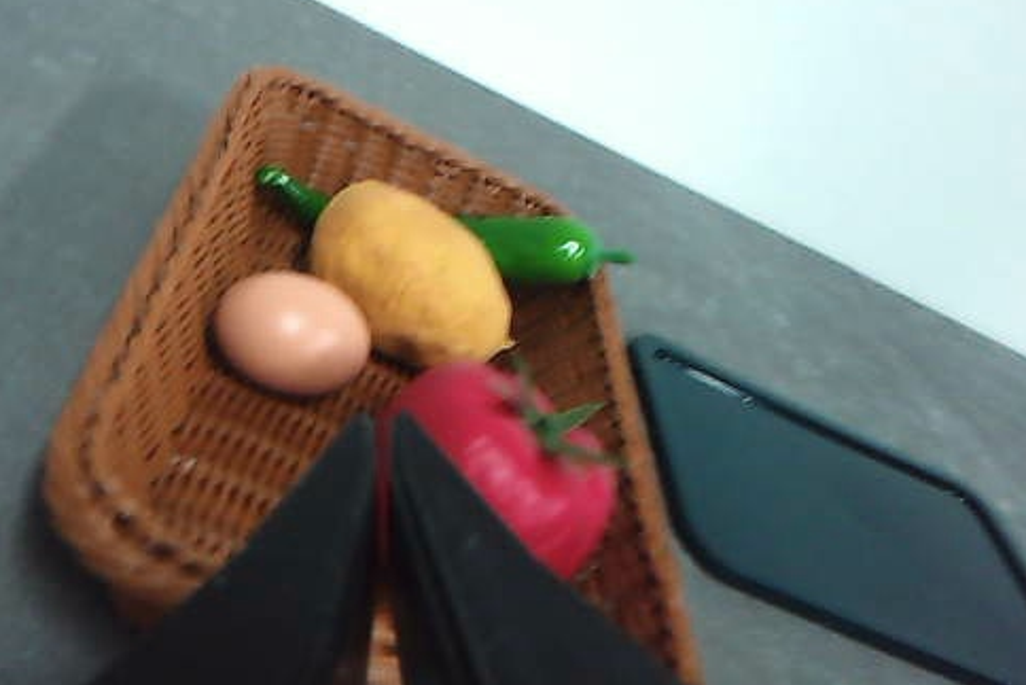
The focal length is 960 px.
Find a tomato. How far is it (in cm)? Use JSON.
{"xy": [526, 484], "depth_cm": 28.5}
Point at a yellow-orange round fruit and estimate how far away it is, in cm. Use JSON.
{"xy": [408, 270], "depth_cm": 37.9}
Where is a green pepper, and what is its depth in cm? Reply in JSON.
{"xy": [537, 249], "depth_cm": 43.9}
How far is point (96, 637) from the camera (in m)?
0.27
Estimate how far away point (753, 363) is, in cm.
61.6
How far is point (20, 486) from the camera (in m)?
0.29
